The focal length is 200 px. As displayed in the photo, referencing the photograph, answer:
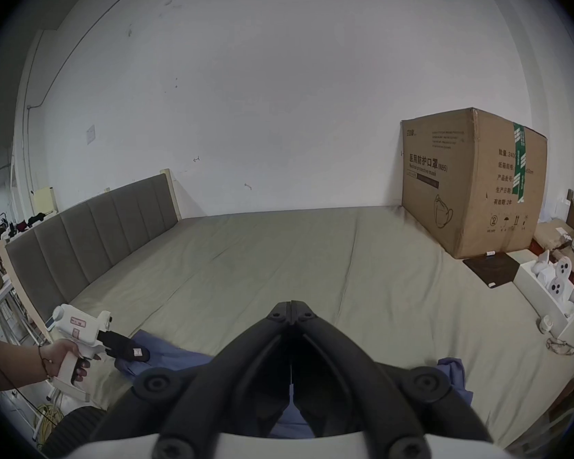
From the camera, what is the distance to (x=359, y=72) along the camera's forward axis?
30.98 inches

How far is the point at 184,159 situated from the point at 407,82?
1.478 m

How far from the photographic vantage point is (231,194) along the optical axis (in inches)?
47.53

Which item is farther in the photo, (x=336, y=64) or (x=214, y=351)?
(x=336, y=64)

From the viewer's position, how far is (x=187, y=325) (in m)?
0.414

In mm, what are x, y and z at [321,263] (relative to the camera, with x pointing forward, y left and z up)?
(619, -112, -110)

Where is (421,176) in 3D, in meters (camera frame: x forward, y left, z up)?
(0.751, -0.633, 0.243)

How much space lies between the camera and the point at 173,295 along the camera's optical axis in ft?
1.726

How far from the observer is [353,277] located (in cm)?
53.0

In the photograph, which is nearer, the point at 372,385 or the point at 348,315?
the point at 372,385

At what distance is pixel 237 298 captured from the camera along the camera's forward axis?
1.651 ft

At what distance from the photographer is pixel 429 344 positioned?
0.280m

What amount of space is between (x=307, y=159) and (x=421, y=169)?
61.3cm

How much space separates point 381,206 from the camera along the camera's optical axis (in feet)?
3.474

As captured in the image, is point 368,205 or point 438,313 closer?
point 438,313

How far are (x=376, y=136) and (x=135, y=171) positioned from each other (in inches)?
70.20

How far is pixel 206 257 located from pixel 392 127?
1.154m
